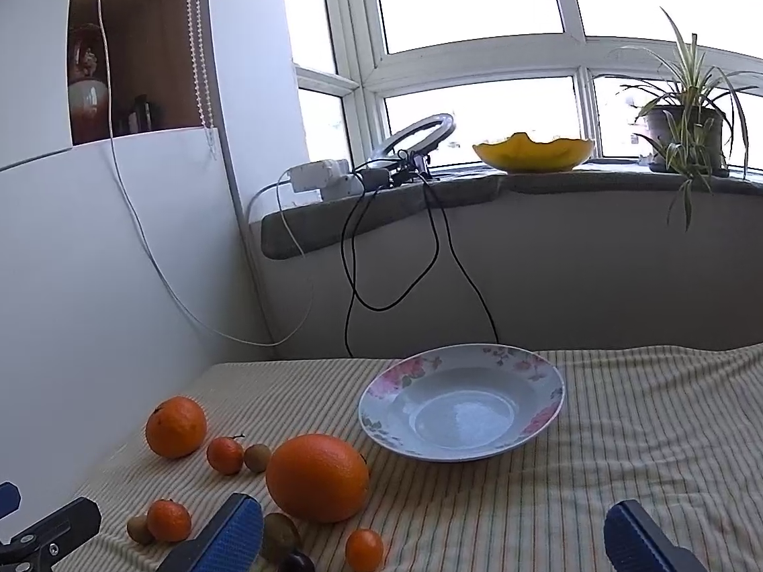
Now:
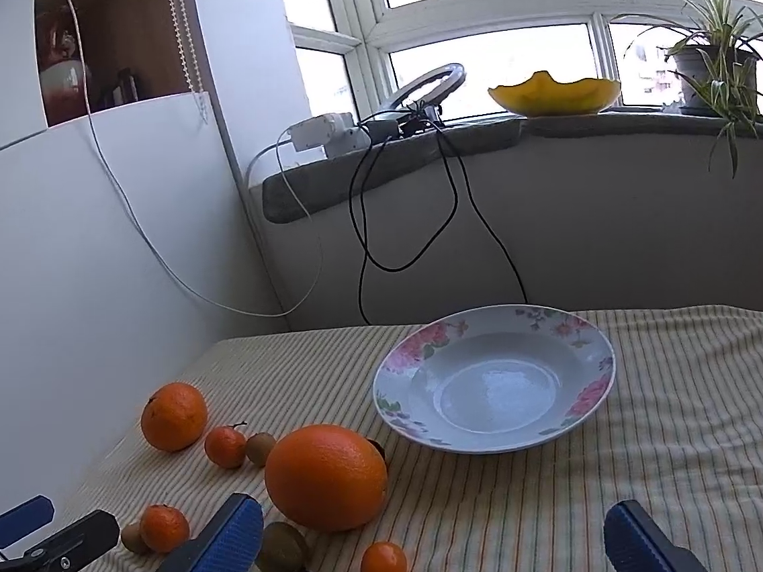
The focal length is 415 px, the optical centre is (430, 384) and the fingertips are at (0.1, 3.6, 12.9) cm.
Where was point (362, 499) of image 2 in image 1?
[348, 494]
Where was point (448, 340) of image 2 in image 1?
[423, 373]
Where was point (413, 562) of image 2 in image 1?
[388, 548]
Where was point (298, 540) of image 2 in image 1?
[292, 529]
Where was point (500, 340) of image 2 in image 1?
[469, 374]
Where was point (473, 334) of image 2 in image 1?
[445, 368]
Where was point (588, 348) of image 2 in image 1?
[542, 381]
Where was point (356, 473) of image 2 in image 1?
[345, 472]
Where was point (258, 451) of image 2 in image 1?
[256, 459]
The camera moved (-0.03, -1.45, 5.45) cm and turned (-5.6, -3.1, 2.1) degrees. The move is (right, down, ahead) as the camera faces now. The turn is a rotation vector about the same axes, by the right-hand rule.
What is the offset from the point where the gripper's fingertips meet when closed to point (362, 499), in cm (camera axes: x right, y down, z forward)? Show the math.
Same point in image 1: (348, 494)
Lens distortion: small
With the camera's turn undone = (348, 494) rotated by (5.6, 3.1, -2.1) degrees = (376, 453)
Disparity in y = 453 - 499 = -46 px
Pixels from centre = 453 - 384 = 69 px
Depth = (focal length * move down - pixels from centre * move ahead) / disparity = (415 * (-1.45) - 69 * 5.45) / (-46) = (-601.75 - 376.05) / (-46) = -977.8 / (-46) = 21.3 cm
Right of the camera ≈ -3.6 cm
Down from the camera ≈ 6.1 cm
Offset = (right, down, depth) - fingertips = (-3.6, 6.1, 21.3) - (0.1, 3.6, 12.9) = (-3.7, 2.5, 8.4) cm
Between the fingers? no
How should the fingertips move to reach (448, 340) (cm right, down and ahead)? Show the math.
Same point in image 1: (423, 373)
Lens distortion: small
With the camera's turn undone = (423, 373) rotated by (5.6, 3.1, -2.1) degrees = (444, 332)
Disparity in y = 332 - 340 = -8 px, too small to triangulate
Estimated depth ≈ 35.9 cm
Right of the camera = (x - centre x) * depth / focal length = (448 - 430) * 35.9 / 415 = 1.6 cm
Down from the camera = (y - centre y) * depth / focal length = (340 - 384) * 35.9 / 415 = -3.8 cm
Offset = (right, down, depth) - fingertips = (1.6, -3.8, 35.9) - (0.1, 3.6, 12.9) = (1.5, -7.4, 23.0) cm
Between the fingers? no
